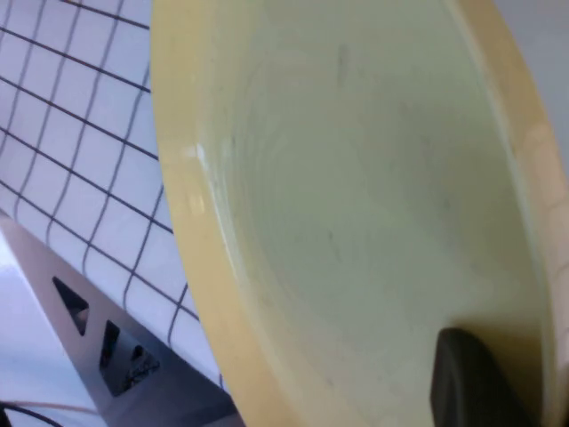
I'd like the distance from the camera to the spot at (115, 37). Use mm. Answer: 444
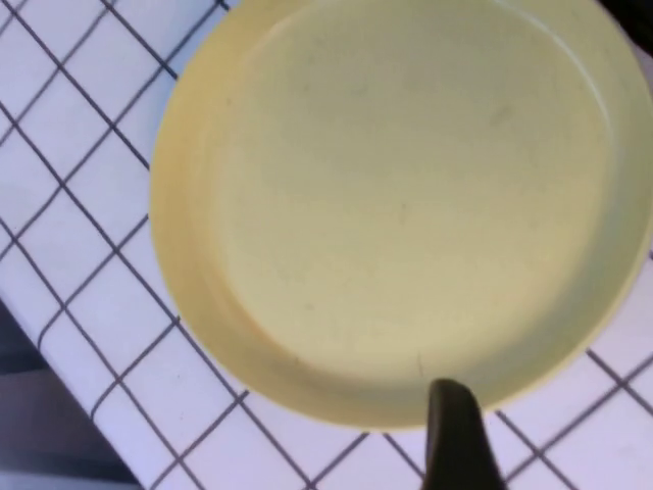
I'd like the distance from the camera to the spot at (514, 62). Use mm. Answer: 266
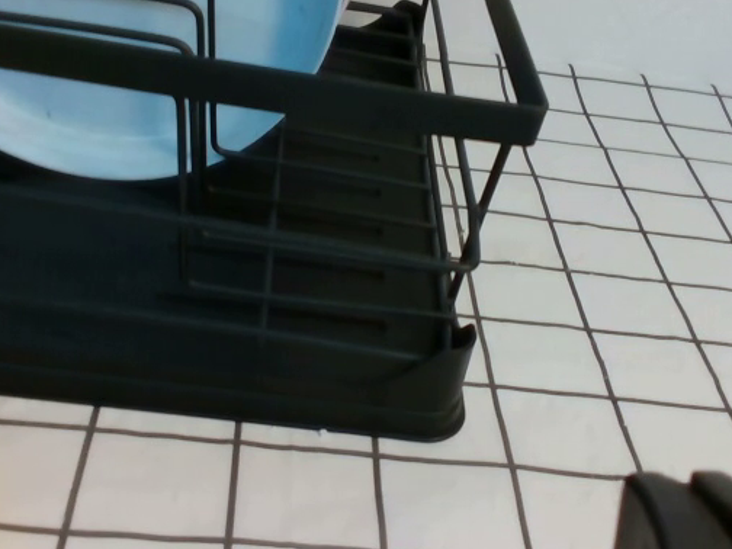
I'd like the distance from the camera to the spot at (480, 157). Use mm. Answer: 491
